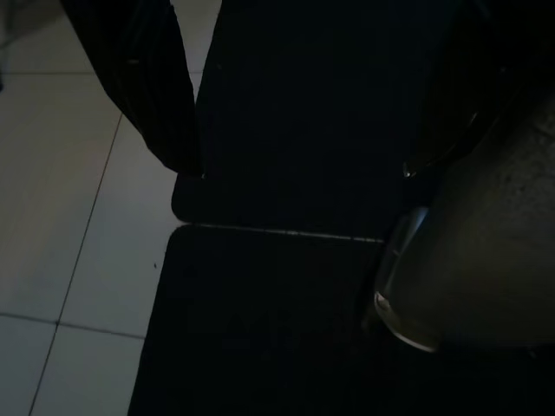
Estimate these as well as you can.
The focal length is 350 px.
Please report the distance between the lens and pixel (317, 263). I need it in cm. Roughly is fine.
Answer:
53 centimeters.
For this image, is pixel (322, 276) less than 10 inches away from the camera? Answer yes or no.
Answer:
No.
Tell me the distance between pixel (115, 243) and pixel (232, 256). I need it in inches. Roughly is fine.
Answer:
9 inches.
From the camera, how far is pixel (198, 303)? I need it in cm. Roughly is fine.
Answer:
55 centimeters.
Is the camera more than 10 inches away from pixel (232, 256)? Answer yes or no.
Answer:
Yes.
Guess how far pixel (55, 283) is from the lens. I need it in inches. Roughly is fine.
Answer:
25 inches.
